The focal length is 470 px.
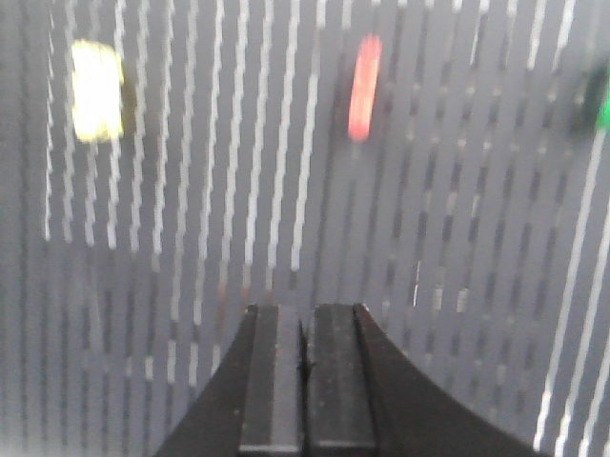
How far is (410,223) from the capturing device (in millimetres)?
305

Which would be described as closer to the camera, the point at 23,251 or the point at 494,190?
the point at 494,190

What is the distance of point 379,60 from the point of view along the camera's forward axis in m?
0.29

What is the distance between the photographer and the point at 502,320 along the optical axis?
0.31m

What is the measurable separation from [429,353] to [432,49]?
197mm

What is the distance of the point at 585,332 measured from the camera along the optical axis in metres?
0.31

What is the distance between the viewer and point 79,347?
341 millimetres

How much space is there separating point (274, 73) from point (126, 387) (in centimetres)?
24.4

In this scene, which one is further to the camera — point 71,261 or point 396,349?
point 71,261

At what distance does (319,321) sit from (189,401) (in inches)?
10.83

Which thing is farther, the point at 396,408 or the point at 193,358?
the point at 193,358

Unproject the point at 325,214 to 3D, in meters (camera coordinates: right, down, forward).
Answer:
(0.014, 0.001, 0.307)

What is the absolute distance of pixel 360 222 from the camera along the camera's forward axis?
0.31 m

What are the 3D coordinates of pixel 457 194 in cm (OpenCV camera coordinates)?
(9.8, -1.2, 29.9)

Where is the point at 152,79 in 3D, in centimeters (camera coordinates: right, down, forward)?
(-9.6, -8.5, 30.1)

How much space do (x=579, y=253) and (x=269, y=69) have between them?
226 mm

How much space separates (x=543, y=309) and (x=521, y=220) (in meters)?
0.06

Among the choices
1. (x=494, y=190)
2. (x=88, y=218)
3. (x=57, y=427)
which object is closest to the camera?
(x=494, y=190)

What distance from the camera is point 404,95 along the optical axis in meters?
0.29

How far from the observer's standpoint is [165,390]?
0.34 metres

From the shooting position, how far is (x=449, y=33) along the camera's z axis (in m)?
0.29

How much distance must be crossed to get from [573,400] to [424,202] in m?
0.17

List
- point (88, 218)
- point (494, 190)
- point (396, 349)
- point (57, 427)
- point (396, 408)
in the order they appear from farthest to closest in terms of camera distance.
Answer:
point (57, 427) > point (88, 218) > point (494, 190) > point (396, 349) > point (396, 408)
